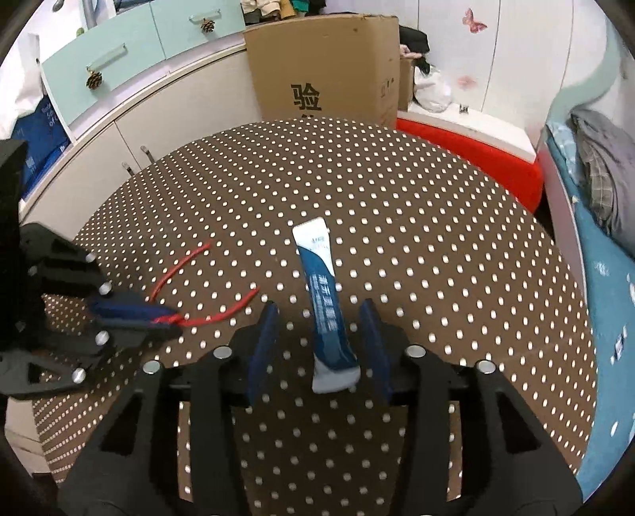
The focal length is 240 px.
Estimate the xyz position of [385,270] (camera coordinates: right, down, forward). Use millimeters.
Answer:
(39, 16, 142)

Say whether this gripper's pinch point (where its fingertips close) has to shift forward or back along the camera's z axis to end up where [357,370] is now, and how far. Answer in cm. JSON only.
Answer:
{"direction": "back", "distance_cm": 2.1}

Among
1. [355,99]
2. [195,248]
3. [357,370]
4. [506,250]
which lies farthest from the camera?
[355,99]

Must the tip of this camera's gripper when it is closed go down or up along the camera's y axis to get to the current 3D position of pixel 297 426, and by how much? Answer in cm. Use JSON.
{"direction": "down", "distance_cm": 5.2}

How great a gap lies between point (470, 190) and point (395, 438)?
18.7 cm

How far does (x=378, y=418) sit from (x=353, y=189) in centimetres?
15.5

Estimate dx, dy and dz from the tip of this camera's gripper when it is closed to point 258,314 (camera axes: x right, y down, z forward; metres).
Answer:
(-0.036, 0.003, 0.004)

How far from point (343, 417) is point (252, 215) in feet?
0.490

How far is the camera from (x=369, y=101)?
24.60 inches

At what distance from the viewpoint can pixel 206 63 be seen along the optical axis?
0.547 m

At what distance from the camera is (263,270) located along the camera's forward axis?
0.495 feet

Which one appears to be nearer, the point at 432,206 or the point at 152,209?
the point at 432,206

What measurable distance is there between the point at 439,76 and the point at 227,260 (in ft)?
3.976

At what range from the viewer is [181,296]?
145mm

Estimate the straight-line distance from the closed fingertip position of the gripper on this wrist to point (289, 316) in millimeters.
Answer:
18

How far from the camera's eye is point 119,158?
0.450 m

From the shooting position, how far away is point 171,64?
518 millimetres

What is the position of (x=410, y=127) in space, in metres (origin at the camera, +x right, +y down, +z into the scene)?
(0.397, -0.511, 0.929)

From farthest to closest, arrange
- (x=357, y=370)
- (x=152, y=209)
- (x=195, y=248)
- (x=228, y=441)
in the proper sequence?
(x=152, y=209), (x=195, y=248), (x=357, y=370), (x=228, y=441)

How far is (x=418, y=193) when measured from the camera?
0.176 m

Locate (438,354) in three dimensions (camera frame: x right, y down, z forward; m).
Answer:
(0.062, 0.057, 0.108)

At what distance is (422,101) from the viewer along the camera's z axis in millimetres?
914

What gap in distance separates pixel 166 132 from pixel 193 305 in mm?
658

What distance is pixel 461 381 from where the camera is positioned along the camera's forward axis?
6.0 cm

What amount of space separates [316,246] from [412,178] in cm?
10.5

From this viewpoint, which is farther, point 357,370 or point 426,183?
point 426,183

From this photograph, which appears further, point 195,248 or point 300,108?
point 300,108
